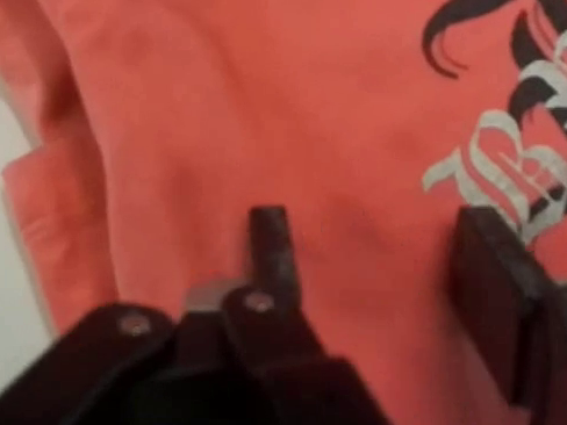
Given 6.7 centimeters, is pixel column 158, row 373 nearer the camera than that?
No.
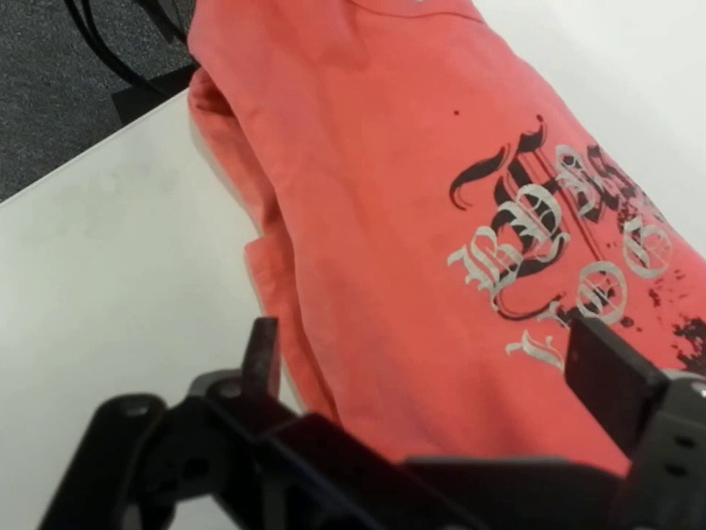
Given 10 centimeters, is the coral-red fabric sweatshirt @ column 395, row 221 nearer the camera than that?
No.
